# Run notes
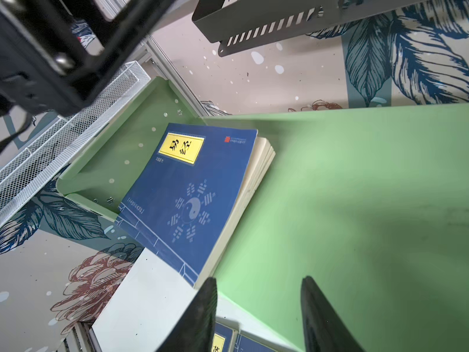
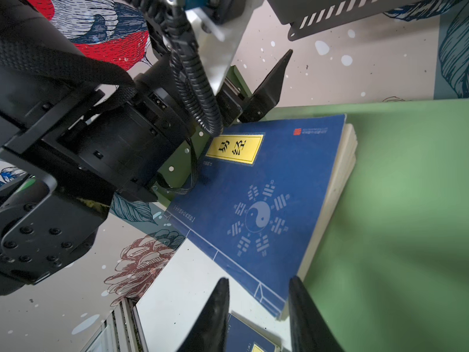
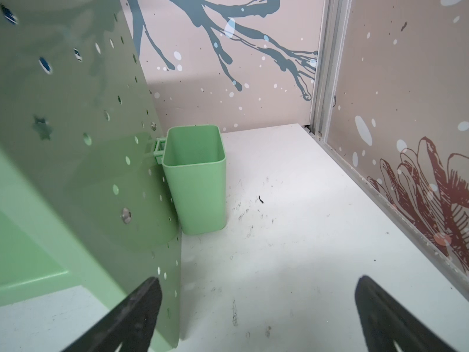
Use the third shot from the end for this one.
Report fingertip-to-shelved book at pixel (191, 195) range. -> The shelved book at pixel (191, 195) sits 126 millimeters from the gripper's fingertips.
